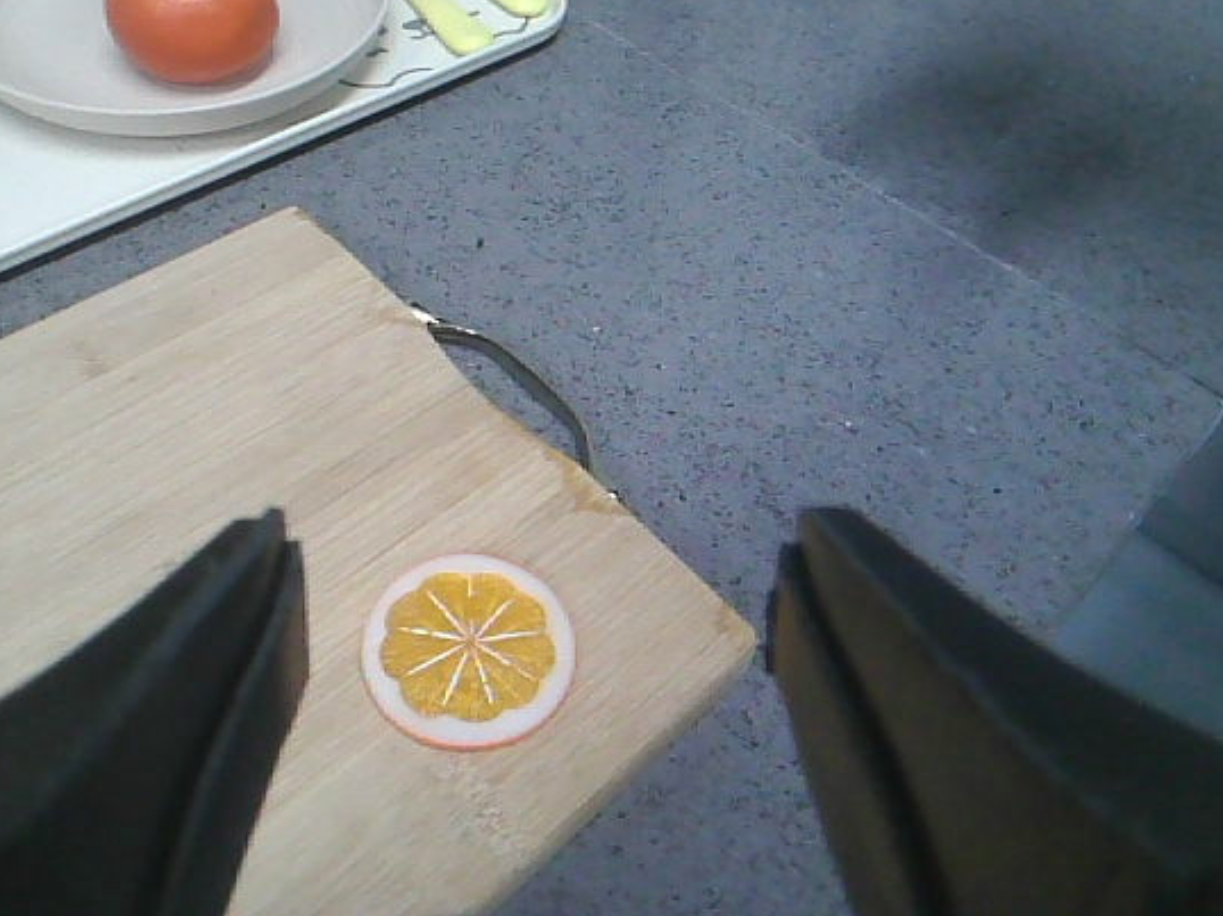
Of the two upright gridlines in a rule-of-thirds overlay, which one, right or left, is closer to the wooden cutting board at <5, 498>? left
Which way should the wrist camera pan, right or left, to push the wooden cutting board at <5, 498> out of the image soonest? right
